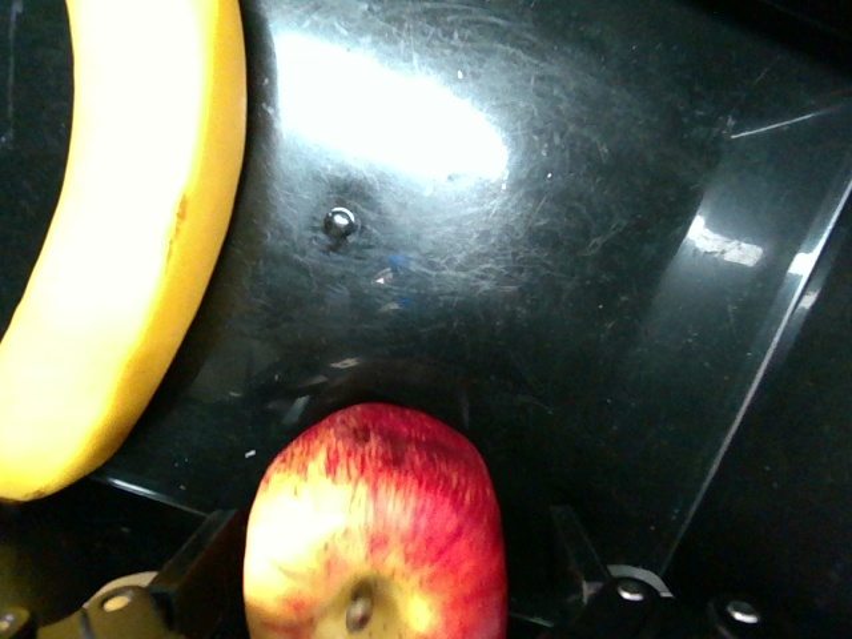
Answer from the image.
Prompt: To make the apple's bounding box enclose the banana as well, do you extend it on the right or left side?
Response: Left

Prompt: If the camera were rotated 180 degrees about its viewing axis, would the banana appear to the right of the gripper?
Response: Yes

